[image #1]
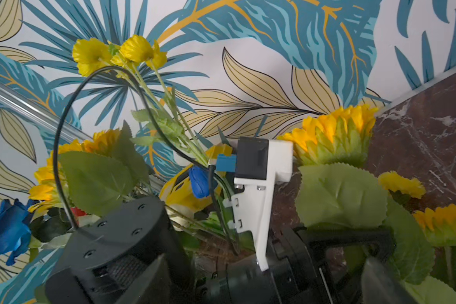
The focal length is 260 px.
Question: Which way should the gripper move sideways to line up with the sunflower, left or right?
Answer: Right

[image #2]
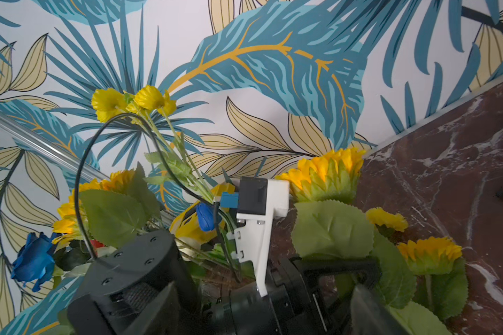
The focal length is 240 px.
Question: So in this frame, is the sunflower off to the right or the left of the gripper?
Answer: Right

